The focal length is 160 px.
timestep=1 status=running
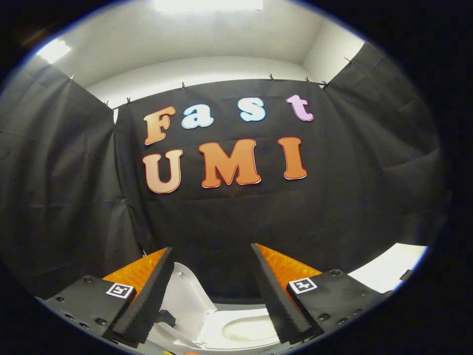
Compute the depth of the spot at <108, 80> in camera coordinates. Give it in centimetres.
137.4 centimetres.
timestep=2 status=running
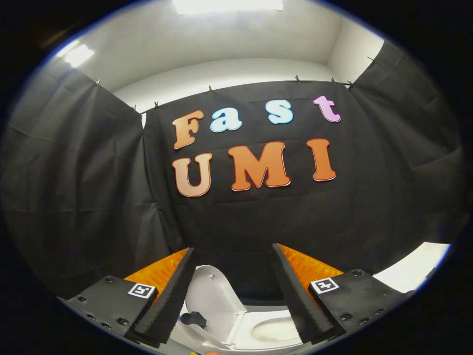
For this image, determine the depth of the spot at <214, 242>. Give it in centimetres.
103.6 centimetres.
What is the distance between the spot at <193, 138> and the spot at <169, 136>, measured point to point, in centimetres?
22.9 centimetres.
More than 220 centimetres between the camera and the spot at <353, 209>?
No.
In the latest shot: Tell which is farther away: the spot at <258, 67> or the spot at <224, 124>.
The spot at <258, 67>.
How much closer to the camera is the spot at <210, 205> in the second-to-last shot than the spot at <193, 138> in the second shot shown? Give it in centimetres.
16.6 centimetres.
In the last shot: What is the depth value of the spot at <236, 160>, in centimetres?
108.8 centimetres.
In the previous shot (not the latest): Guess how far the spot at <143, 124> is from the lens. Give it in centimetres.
111.5 centimetres.
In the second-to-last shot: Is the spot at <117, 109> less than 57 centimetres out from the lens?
No.
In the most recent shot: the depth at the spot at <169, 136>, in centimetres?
123.0 centimetres.
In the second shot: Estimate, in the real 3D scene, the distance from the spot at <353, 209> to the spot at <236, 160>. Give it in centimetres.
92.8 centimetres.
